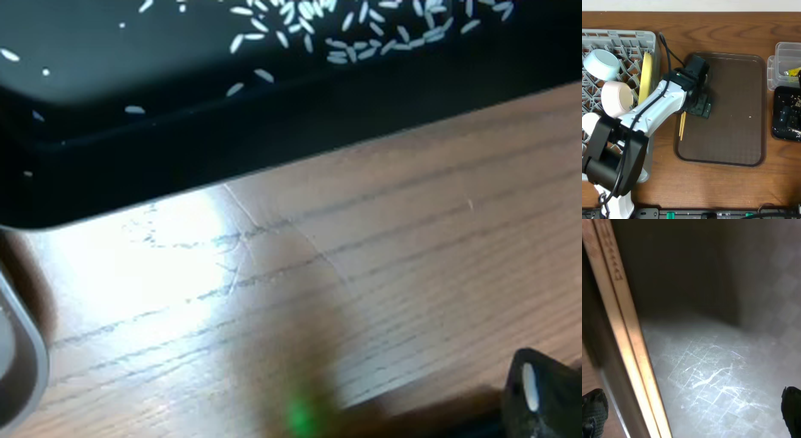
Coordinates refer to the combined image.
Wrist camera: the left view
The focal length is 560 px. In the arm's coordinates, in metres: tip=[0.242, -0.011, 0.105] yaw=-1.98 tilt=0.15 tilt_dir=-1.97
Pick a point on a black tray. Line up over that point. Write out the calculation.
Black tray: pixel (18, 96)
Spot straight below the gripper: (173, 159)
Gap right in the picture ≈ -0.051 m
Gap up in the picture ≈ 0.025 m
Picture right, in the arm's axes = (cos(yaw), sin(yaw)) = (cos(-1.98), sin(-1.98)) = (-0.398, -0.917)
Picture up, in the arm's axes = (-sin(yaw), cos(yaw)) = (0.917, -0.398)
Move = gap right · picture right + gap up · picture up = -0.051 · (-0.398, -0.917) + 0.025 · (0.917, -0.398) = (0.043, 0.037) m
Goal = tip + move = (0.242, -0.011) + (0.043, 0.037) = (0.285, 0.026) m
Length of the move = √(0.043² + 0.037²) = 0.057 m
Already lined up (within 0.02 m)? 0.057 ≥ 0.02, so no
